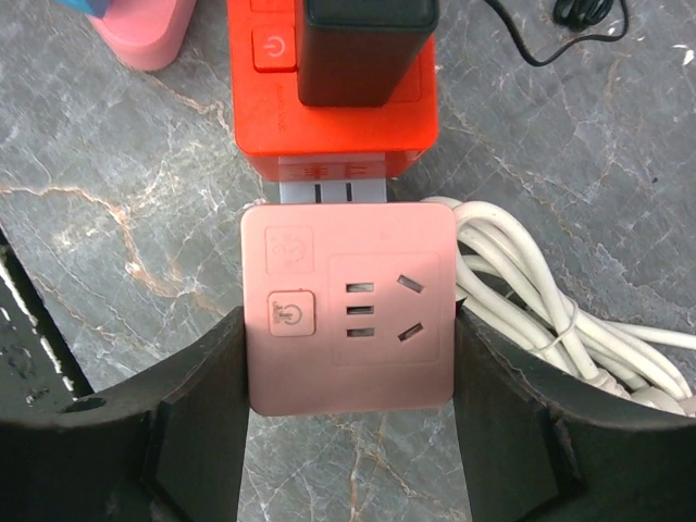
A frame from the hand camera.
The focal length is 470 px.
Question: Find the true width of the pink square plastic socket block @ (347, 263). Tell me briefly.
Answer: Around 0.057m, I'd say.

Question: The pink square plastic socket block @ (347, 263) and the black adapter @ (363, 37): which of them is farther from the lens? Tell me briefly.
Answer: The pink square plastic socket block, by depth.

